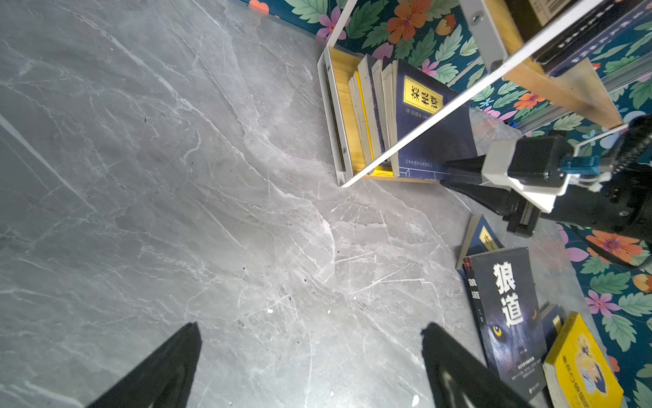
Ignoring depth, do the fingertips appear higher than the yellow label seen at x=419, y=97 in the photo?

no

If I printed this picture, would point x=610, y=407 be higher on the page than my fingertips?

no

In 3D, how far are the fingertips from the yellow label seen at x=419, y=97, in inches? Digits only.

12

